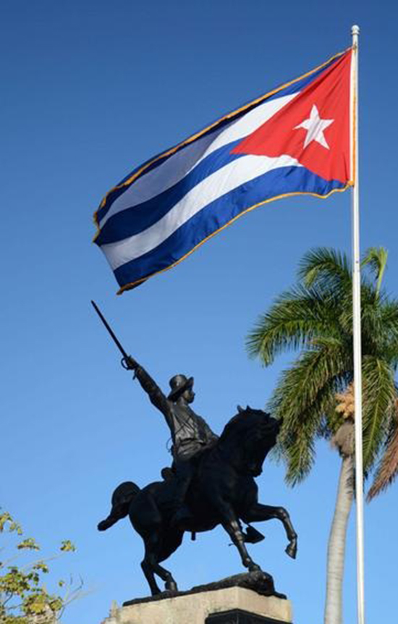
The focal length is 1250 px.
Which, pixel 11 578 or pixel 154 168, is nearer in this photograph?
pixel 154 168

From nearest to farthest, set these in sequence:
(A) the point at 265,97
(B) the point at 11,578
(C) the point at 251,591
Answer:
(C) the point at 251,591, (A) the point at 265,97, (B) the point at 11,578

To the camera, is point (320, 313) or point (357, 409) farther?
point (320, 313)

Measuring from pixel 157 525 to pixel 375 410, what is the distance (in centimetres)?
1148

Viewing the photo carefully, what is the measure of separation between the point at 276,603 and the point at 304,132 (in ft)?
19.2

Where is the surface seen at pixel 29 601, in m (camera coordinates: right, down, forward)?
(-3.34, 5.70, 24.52)

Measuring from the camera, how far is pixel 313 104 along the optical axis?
16.0 meters

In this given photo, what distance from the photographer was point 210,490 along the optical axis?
1460 cm

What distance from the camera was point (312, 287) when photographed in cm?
2856

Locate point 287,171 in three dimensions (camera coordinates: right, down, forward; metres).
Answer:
(1.10, -1.74, 15.45)

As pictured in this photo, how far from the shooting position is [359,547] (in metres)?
13.9

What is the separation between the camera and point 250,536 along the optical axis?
14938 mm

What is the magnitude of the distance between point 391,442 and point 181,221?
1229 cm

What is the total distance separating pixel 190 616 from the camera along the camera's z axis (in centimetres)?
1411

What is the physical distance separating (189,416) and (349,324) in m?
12.3

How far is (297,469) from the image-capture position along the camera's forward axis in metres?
27.1

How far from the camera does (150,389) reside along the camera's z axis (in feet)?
52.7

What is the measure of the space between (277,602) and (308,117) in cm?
607

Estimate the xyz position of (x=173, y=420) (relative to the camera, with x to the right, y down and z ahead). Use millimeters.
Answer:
(-326, 1371, 15781)

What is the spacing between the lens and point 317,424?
27891 millimetres

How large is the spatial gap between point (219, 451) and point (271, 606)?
191cm

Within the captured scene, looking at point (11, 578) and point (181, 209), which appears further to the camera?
point (11, 578)

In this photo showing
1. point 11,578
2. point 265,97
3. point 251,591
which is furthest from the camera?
point 11,578
